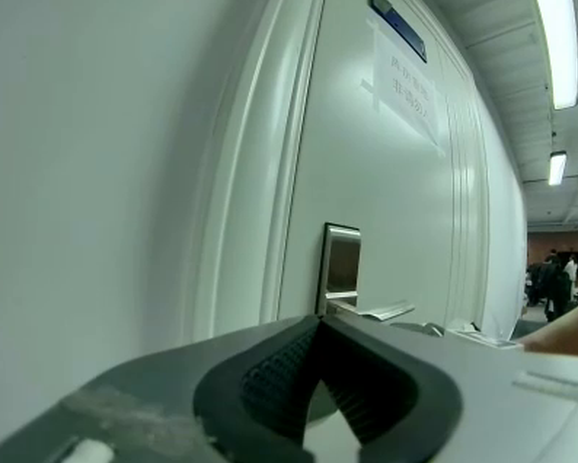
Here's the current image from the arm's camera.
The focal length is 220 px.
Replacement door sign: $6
Which one's nearer, the spot at (162, 334) or the spot at (358, 53)?
=> spot at (162, 334)
Say the depth of the spot at (396, 74). (in centimeters) Number only.
=> 40.1
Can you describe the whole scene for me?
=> A dark gripper is in the foreground in front of a pale door that has a shiny metal fitting, a taped paper notice and a dark sign near the top. A plain pale wall is on the left. On the right, bright ceiling lights run back towards a few people in the distance.
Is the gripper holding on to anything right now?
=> Nothing that can be seen
Would you say the plate at (341, 262) or the spot at (207, 289) is farther from the camera?
=> plate at (341, 262)
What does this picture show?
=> It shows a close, low view of a pale door with a metal handle fitting and a paper notice, seen past a dark gripper.
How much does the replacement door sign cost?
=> $6
